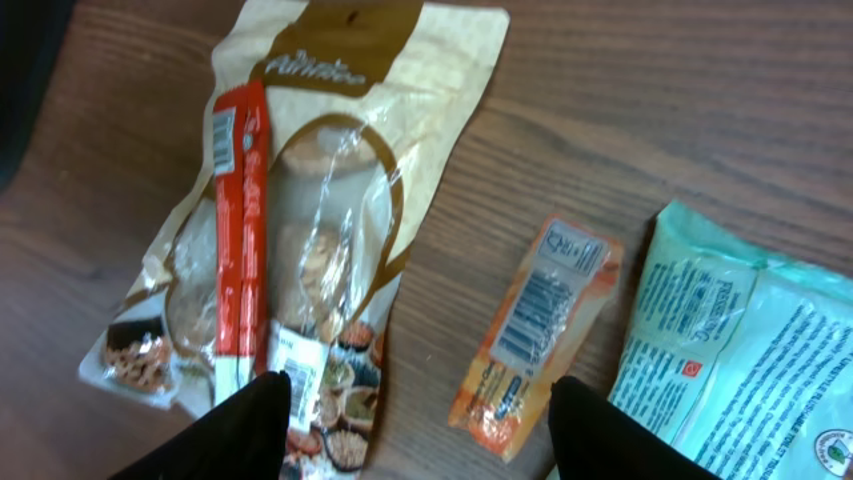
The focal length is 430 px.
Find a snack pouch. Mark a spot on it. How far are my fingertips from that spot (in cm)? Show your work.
Where the fingertips would meet: pixel (421, 397), depth: about 9.5 cm
Snack pouch: pixel (567, 278), depth: about 17.6 cm
Ahead = object depth - fingertip depth = 17.6 - 9.5 = 8.1 cm
Right of the fingertips: about 5.9 cm
Down from the fingertips: about -1.9 cm
Total distance = sqrt(ahead^2 + right^2 + down^2) = sqrt(8.1^2 + 5.9^2 + (-1.9)^2) = 10.2 cm
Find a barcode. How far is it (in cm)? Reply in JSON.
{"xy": [223, 118], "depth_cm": 20.7}
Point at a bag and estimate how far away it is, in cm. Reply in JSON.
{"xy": [371, 71], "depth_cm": 19.7}
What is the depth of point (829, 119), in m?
0.150
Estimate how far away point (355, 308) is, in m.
0.189
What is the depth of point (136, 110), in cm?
27.7
